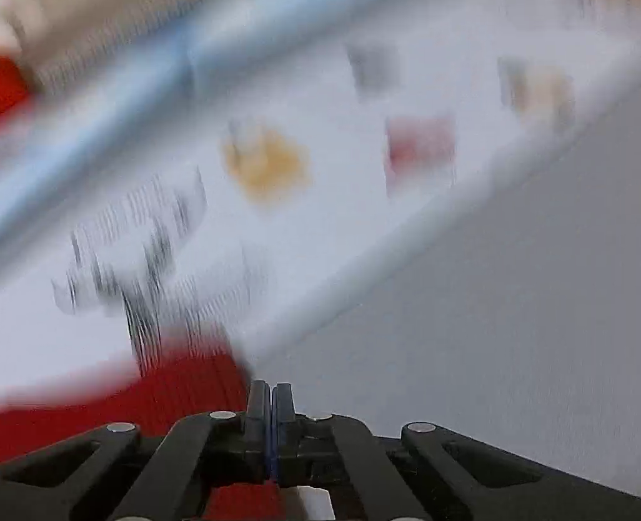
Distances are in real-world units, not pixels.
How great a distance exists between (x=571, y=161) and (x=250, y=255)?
264 mm

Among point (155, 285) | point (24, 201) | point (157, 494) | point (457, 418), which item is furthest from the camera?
point (24, 201)

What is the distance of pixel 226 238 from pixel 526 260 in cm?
23.5

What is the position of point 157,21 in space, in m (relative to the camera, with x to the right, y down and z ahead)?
(-0.392, -0.606, 1.013)

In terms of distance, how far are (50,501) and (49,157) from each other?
0.711 meters

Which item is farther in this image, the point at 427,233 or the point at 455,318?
the point at 427,233

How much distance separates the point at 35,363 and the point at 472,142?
429mm

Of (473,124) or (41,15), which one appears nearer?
(473,124)

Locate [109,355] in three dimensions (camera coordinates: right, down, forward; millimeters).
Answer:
(-166, 75, 339)

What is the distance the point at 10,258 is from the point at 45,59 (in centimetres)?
80.8

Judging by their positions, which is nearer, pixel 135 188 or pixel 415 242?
pixel 415 242

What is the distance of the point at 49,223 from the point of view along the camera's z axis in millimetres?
526

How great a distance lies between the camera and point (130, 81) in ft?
2.212

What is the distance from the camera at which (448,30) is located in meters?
0.513

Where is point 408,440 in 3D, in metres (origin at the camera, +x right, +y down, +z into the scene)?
(0.018, 0.035, 0.087)

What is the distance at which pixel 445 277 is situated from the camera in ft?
0.958

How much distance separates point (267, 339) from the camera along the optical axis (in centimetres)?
30.3

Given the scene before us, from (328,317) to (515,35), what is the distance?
15.98 inches

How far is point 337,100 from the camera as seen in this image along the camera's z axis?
47.5 cm

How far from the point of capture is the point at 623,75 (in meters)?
0.366

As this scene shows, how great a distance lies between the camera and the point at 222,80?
24.20 inches

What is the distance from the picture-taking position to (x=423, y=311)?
280mm

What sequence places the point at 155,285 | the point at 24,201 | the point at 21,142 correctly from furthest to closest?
the point at 21,142, the point at 24,201, the point at 155,285
